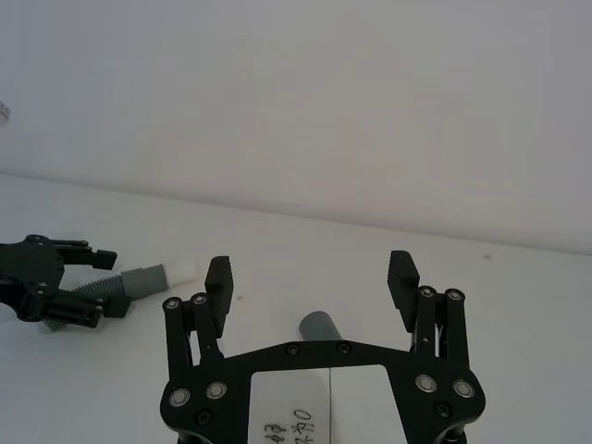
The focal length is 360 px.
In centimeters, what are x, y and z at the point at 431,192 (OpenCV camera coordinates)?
(15.3, -3.3, 41.4)

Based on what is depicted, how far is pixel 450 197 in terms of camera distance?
411mm

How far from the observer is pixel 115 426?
0.235 m

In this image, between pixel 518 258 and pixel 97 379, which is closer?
pixel 97 379

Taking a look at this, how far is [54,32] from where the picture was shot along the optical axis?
43.6 cm

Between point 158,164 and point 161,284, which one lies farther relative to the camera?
point 158,164

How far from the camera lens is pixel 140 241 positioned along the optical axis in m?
0.416

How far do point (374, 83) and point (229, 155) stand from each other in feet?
0.665

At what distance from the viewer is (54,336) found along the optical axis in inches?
11.57

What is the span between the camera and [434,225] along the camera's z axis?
43.6 cm

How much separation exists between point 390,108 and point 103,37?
0.345 metres

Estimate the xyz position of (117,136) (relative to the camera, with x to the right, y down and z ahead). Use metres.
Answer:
(-0.250, -0.119, 0.502)

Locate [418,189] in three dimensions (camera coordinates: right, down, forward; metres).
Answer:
(0.139, -0.038, 0.417)

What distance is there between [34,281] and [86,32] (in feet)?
1.039

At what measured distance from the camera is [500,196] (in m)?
0.394

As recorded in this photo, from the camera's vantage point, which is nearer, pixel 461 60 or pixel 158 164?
pixel 461 60

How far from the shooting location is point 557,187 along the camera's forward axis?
14.78 inches

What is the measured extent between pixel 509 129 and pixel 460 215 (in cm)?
10.6

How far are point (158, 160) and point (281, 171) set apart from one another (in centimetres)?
18.1

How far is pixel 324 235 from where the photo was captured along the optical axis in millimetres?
429

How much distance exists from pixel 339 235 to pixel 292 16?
0.238m
